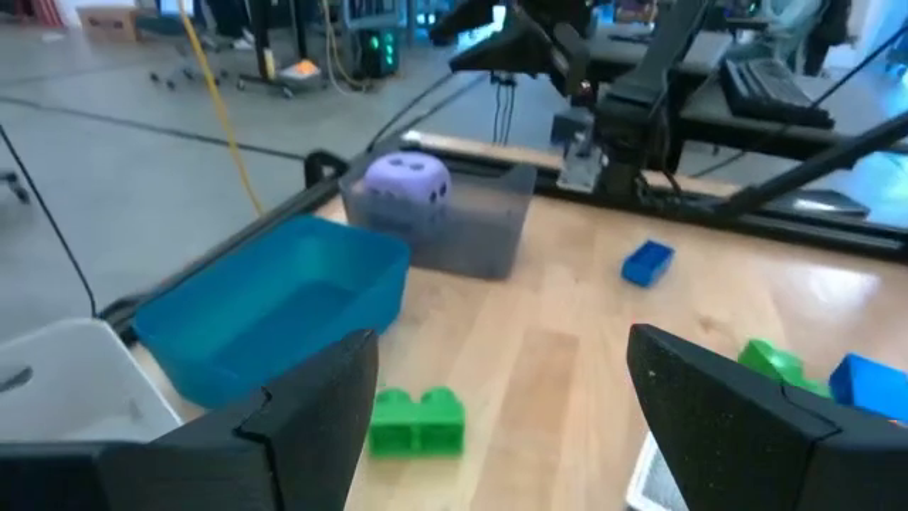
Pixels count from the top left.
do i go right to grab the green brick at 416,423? no
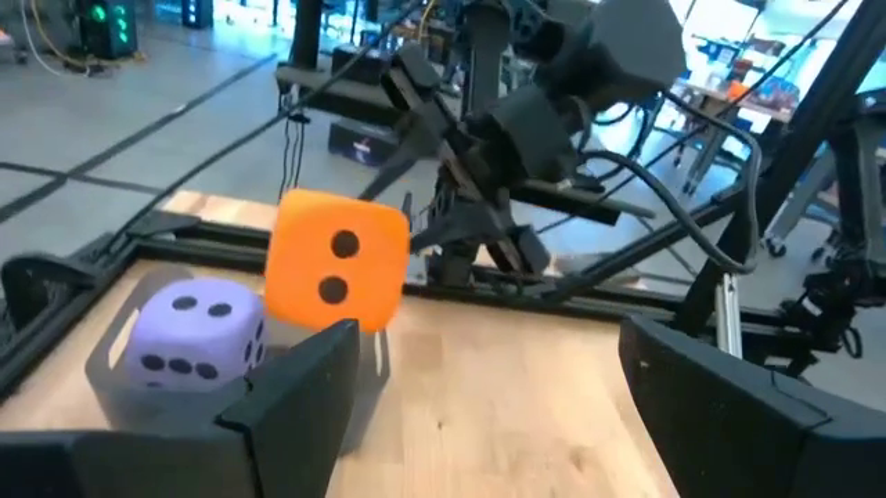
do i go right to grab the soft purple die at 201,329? no
